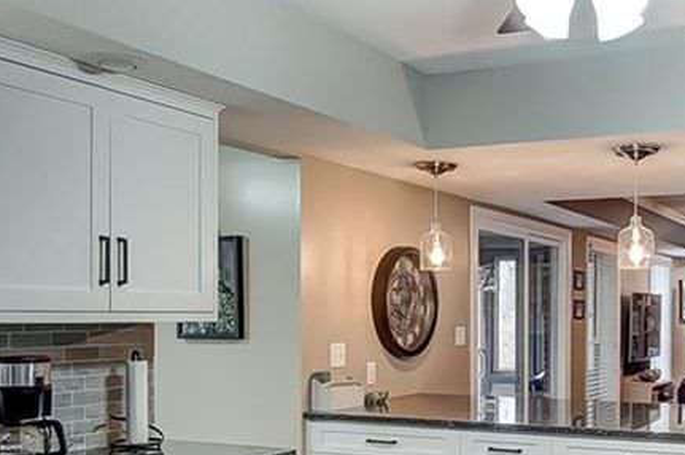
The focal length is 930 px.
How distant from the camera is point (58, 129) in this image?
2.87 meters

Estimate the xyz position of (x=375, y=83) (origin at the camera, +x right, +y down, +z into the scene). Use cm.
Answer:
(15, -57, 386)

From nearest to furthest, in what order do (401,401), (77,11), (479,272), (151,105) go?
(77,11) → (151,105) → (401,401) → (479,272)

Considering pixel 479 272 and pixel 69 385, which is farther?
pixel 479 272

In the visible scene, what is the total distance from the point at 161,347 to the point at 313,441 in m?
0.83

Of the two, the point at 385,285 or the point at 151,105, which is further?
the point at 385,285

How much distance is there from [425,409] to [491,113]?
1385mm

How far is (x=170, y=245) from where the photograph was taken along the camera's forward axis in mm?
3194

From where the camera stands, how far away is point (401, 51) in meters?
3.89

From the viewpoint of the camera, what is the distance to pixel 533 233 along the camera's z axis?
674 cm

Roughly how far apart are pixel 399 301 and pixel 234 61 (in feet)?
7.03

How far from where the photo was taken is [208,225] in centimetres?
335

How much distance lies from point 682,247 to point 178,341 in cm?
629

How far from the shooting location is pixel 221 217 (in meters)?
4.50

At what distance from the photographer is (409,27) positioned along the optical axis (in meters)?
3.56

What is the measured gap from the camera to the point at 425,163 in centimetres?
450

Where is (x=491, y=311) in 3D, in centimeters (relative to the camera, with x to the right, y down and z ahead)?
(103, 57, 631)

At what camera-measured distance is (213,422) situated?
4397mm

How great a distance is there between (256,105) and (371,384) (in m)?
1.84

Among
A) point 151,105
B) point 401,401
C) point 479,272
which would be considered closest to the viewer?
point 151,105

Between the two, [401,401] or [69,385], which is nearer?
[69,385]

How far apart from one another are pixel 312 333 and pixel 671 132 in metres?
1.84

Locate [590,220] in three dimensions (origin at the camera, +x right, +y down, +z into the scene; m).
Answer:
(1.89, -0.07, 6.94)
